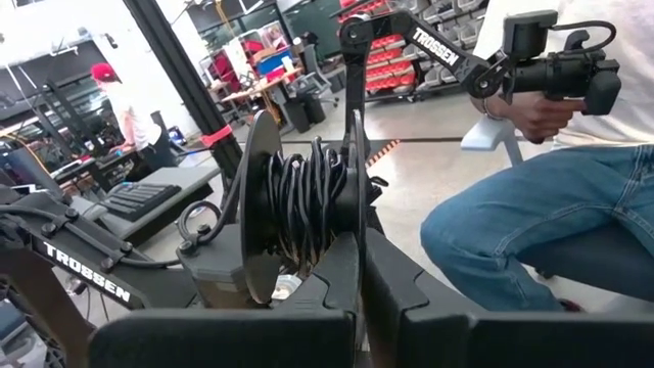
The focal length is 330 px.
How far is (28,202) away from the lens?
0.32 m

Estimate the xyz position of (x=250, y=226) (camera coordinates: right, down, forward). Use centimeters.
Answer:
(-2.8, 1.4, 11.8)

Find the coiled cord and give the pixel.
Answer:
(306, 199)

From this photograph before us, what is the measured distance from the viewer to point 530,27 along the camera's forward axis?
0.47 meters

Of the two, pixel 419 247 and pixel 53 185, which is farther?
pixel 419 247

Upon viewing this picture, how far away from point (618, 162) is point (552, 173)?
0.14m

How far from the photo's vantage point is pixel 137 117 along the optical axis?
3007 millimetres

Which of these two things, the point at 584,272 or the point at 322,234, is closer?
the point at 322,234

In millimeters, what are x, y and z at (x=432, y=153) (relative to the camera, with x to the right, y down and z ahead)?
(790, -255, 2539)

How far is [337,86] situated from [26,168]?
452.1cm

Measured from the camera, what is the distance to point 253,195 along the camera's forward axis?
121mm

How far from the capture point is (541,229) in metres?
0.69

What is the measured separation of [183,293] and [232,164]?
30.2cm

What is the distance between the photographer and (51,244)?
0.30 metres

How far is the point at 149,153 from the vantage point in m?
3.13

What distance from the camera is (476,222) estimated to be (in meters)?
0.72

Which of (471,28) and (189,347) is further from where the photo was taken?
(471,28)

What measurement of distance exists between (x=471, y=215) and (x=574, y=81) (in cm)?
33.9
